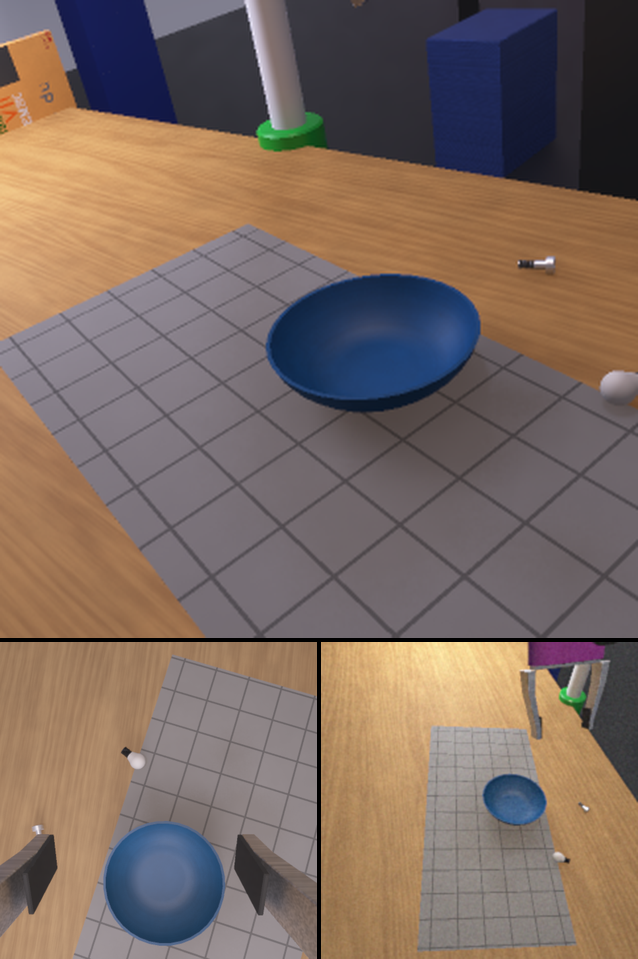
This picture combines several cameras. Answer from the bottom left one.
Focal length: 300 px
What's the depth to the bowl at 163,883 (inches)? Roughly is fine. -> 16 inches.
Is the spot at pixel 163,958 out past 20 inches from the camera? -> No.
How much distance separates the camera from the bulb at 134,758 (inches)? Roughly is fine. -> 16 inches.
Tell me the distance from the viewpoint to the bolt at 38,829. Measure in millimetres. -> 392 millimetres.
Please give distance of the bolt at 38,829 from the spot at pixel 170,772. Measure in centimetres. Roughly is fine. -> 20 centimetres.
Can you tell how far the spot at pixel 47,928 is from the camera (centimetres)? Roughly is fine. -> 39 centimetres.
